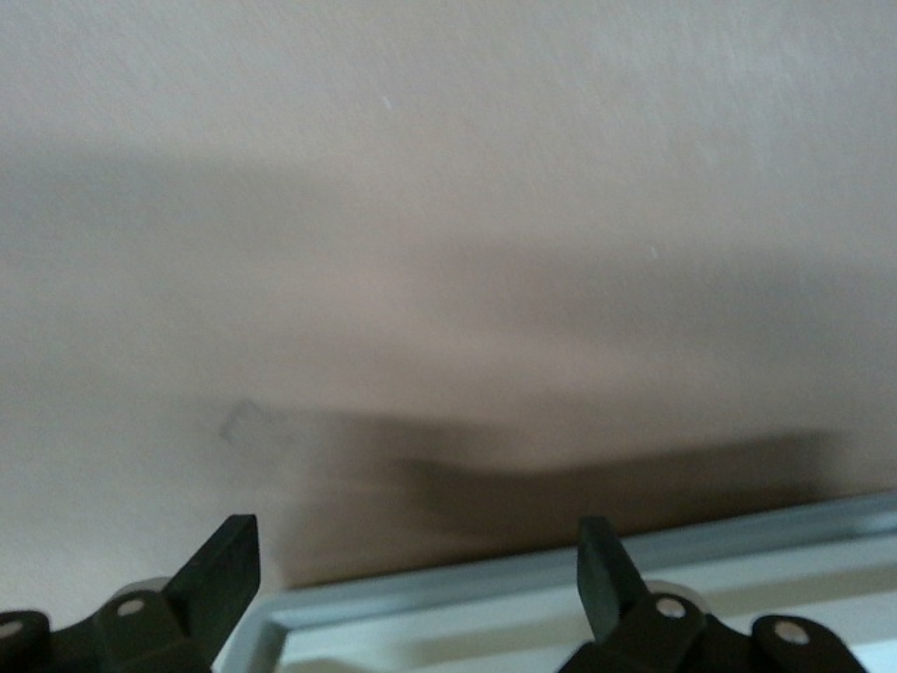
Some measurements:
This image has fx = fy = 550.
> How big is the gap between the gripper tips and the white tray-like drawer located at (561, 596)? Report lengths in centimeters. Digits only.
7.3
